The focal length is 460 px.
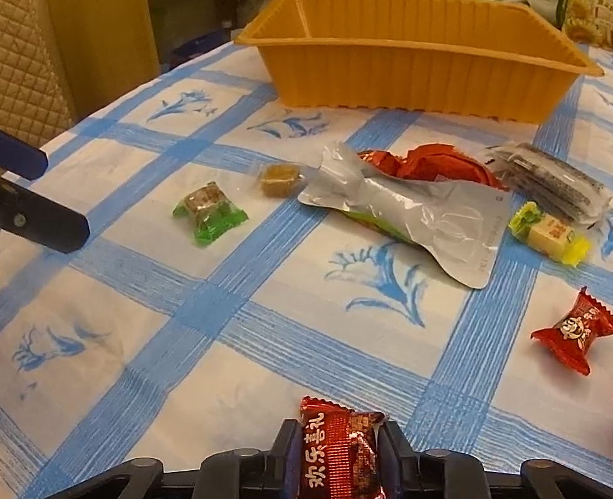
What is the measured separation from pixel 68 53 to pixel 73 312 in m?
1.070

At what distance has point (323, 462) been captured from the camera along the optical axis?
0.122m

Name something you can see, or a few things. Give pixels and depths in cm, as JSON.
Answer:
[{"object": "empty orange ribbed plastic tray", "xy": [423, 56], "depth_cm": 30.6}, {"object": "blue-checked table", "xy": [216, 326], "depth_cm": 20.7}, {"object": "small dark-red foil candy packet", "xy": [340, 467], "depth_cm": 12.1}]

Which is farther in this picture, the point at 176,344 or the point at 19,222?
the point at 176,344

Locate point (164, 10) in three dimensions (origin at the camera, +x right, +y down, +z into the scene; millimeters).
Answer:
(-431, -730, 1244)

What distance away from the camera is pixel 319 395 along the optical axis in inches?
7.02

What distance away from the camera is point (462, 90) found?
0.328 meters

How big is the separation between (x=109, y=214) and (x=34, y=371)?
117 mm

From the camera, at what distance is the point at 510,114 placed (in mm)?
339

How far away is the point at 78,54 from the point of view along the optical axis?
38.96 inches

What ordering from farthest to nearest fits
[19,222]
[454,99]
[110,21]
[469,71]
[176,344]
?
[110,21], [454,99], [469,71], [176,344], [19,222]

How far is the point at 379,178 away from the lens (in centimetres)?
24.2

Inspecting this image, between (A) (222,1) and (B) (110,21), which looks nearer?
(B) (110,21)

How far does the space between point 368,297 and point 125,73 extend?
37.22 inches

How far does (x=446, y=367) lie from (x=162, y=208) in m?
0.189

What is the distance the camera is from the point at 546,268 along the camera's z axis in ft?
0.726

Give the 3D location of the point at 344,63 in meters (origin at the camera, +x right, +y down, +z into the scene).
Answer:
(0.026, -0.137, 0.324)

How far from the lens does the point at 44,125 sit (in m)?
0.889
